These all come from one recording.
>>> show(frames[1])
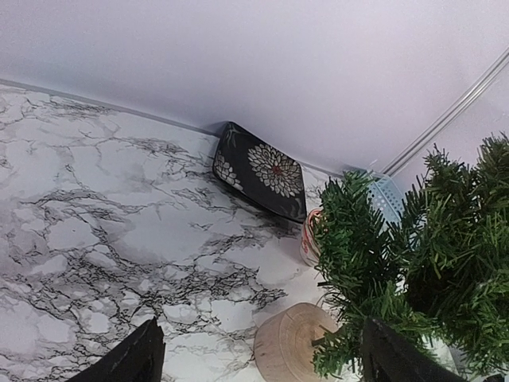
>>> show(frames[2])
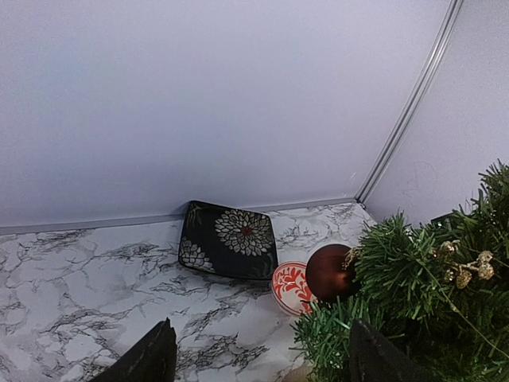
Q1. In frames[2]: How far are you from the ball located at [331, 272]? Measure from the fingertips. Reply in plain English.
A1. It's 10.9 centimeters.

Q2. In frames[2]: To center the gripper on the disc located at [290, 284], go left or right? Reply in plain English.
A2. Looks like right.

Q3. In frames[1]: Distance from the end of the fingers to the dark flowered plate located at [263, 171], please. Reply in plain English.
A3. 44.0 centimeters, roughly.

